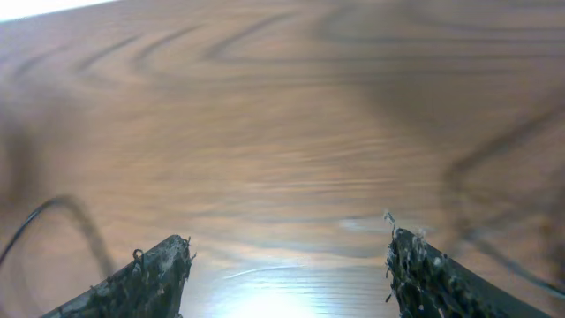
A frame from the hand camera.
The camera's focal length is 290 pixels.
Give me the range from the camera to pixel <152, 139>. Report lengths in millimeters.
about 350mm
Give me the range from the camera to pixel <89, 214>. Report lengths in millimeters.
about 353mm
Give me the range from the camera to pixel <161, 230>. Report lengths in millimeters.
about 328mm
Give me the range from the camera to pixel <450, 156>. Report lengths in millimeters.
about 273mm
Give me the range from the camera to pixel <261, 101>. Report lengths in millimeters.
about 326mm
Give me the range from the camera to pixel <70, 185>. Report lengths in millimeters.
about 367mm
